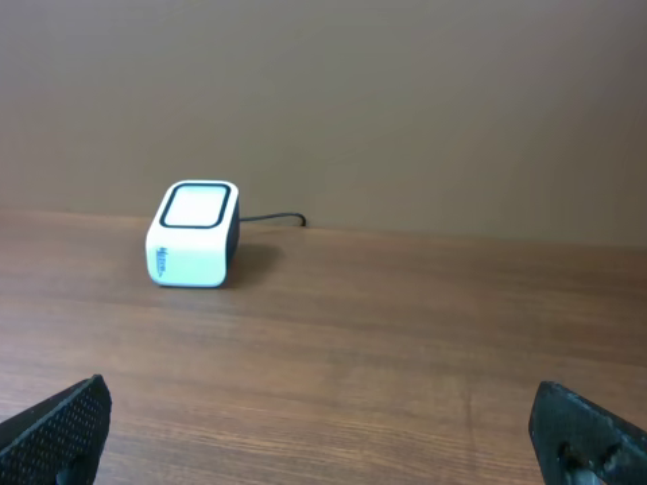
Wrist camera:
> Which is nearer to us in this shot, the point at (515, 24) or the point at (84, 170)?
the point at (515, 24)
> How far is the point at (434, 271) from where the picture was taken?
54.2 cm
> Need depth of the point at (565, 174) from the camera.
57.6 cm
> Which lies at the greater depth: the point at (415, 228) or the point at (6, 337)?
the point at (415, 228)
> i need the depth for the point at (74, 169)
66.9 cm
> Judging from the image, how far is the point at (84, 170) from the point at (74, 169)?
1.6 cm
